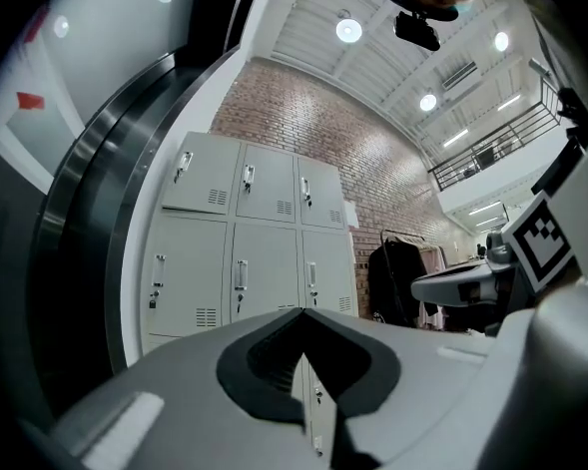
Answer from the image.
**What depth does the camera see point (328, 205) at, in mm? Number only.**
800

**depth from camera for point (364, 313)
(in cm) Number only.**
117.6

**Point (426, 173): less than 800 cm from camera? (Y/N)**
Y.

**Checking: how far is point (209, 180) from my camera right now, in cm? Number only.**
57.5

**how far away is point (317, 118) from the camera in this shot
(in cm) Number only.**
187.2

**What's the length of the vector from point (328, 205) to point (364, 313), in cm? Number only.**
104.3

